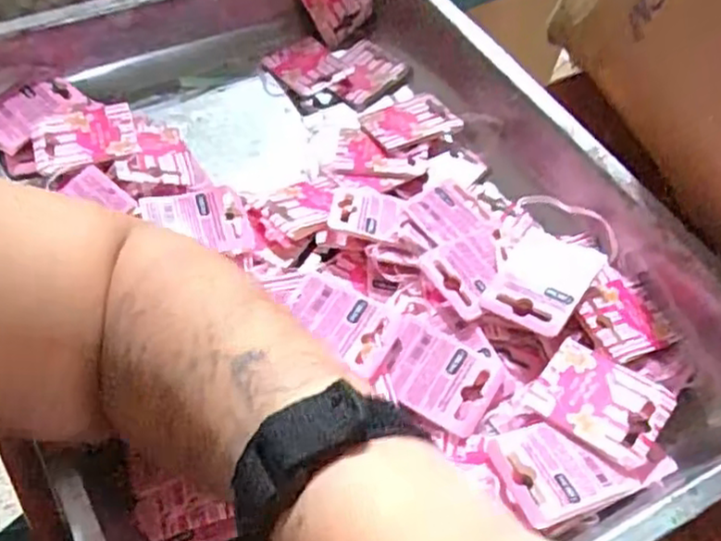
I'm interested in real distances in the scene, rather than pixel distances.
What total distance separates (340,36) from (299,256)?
224 millimetres

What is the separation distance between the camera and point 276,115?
487 millimetres

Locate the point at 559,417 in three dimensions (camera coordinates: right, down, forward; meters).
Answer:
(0.096, 0.072, 0.338)

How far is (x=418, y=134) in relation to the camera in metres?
0.47

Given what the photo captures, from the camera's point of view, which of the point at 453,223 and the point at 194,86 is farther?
the point at 194,86

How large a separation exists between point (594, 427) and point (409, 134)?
8.97 inches

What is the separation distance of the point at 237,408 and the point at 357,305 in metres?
0.16

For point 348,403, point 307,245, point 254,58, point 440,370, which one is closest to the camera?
point 348,403

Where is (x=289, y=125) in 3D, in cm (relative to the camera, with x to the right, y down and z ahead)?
(-5.0, -9.8, 48.3)

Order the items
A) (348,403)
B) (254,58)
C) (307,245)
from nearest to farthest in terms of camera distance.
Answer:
(348,403), (307,245), (254,58)

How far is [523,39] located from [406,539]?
118.5 centimetres

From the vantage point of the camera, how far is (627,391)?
345 millimetres

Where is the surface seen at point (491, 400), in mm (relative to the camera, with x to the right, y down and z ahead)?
(66, 67, 354)

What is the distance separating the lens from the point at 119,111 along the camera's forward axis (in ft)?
1.41

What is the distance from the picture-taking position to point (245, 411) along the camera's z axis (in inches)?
8.00

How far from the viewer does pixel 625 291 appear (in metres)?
0.40

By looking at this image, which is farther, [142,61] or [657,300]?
[142,61]

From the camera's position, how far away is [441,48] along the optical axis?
51.0cm

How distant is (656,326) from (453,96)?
0.736 ft

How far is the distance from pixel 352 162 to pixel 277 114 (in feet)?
0.24

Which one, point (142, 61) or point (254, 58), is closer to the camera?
point (142, 61)

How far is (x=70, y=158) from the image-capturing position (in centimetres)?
40.5

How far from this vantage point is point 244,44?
51.8cm
